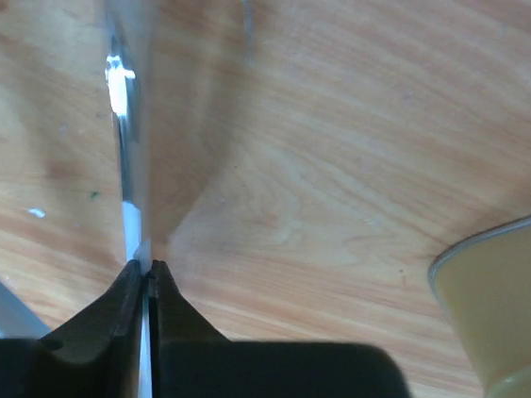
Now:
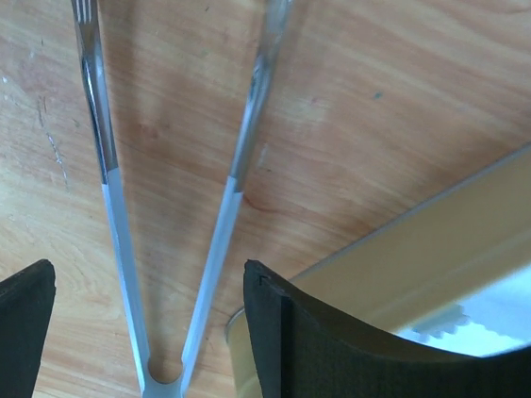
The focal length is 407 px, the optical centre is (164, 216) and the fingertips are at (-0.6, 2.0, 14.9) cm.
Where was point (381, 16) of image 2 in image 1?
out of view
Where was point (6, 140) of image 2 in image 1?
out of view
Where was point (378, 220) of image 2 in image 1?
out of view
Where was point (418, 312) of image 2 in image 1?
out of view
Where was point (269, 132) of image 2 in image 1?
out of view
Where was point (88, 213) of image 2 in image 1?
[274, 94]
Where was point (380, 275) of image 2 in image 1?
out of view
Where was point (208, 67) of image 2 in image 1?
out of view
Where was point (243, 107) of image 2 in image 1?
out of view
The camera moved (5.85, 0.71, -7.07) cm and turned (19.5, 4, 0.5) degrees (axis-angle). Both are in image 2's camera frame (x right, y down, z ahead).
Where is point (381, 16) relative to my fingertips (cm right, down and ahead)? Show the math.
Match in image 1: out of view, so can't triangulate
Estimated depth ≈ 15.5 cm
Right of the camera ≈ 8.4 cm
Down from the camera ≈ -7.7 cm
Offset = (right, down, depth) - fingertips = (8.4, -7.7, 15.5) - (-0.6, 2.0, 14.9) = (9.0, -9.7, 0.6) cm
If I closed now, would that point be between the fingertips? no
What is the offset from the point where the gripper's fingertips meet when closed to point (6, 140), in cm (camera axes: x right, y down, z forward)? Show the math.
Match in image 1: out of view, so can't triangulate
Estimated depth ≈ 18.0 cm
Right of the camera = (x - centre x) × depth / focal length = (6 - 164) × 18.0 / 407 = -7.0 cm
Down from the camera = (y - centre y) × depth / focal length = (140 - 216) × 18.0 / 407 = -3.4 cm
Offset = (right, down, depth) - fingertips = (-7.0, -3.4, 18.0) - (-0.6, 2.0, 14.9) = (-6.4, -5.4, 3.1) cm
If I closed now, would that point be between the fingertips? no
